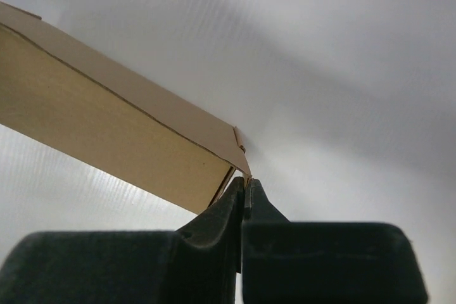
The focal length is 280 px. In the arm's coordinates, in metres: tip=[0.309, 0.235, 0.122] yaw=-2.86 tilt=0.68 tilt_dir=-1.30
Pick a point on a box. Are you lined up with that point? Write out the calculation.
Box: at (66, 96)
Going straight down, the gripper lands at: (252, 148)
Gap right in the picture ≈ -0.098 m
Gap up in the picture ≈ 0.048 m
Picture right, in the arm's axes = (cos(yaw), sin(yaw)) = (cos(-2.86), sin(-2.86)) = (-0.961, -0.278)
Picture up, in the arm's axes = (-sin(yaw), cos(yaw)) = (0.278, -0.961)
Move = gap right × picture right + gap up × picture up = -0.098 × (-0.961, -0.278) + 0.048 × (0.278, -0.961) = (0.108, -0.019) m
Target = tip + move = (0.309, 0.235) + (0.108, -0.019) = (0.417, 0.216) m
Length of the move = √(0.108² + (-0.019)²) = 0.110 m
Lined up (within 0.02 m)? 0.110 ≥ 0.02, so no
